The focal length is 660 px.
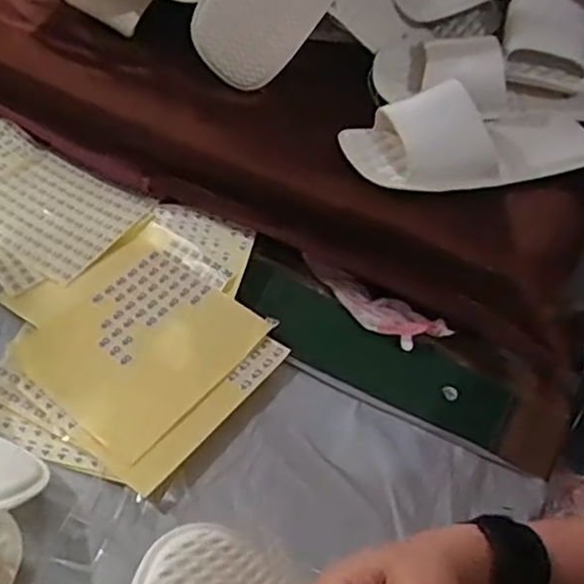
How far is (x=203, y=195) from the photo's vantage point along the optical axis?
651 mm

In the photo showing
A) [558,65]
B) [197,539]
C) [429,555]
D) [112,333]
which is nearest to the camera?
[197,539]

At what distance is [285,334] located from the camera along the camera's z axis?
594mm

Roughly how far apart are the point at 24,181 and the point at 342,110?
1.154ft

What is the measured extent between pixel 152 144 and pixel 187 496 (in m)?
0.345

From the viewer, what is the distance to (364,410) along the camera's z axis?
55.1 cm

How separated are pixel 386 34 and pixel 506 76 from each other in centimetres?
13.2

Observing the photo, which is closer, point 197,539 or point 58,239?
point 197,539

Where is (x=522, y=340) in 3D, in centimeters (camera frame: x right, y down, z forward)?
(18.7, 4.0, 53.5)

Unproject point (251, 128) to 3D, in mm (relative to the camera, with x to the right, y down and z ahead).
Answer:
(-39, -157, 633)

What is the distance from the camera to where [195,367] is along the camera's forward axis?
56.7cm

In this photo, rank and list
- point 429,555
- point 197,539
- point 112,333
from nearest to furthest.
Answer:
point 197,539 < point 429,555 < point 112,333

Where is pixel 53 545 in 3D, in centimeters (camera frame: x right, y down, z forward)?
(-16.9, 17.9, 47.6)

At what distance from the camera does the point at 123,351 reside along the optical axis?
0.579 m

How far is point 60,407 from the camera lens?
544mm

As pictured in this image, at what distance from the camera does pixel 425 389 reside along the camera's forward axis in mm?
563

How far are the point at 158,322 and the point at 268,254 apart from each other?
0.130m

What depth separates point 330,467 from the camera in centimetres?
52.2

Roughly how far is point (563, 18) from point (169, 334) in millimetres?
501

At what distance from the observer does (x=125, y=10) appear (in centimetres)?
69.2

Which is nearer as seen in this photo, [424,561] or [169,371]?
[424,561]

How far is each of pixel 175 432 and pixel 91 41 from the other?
1.445ft

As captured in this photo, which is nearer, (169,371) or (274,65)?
(169,371)
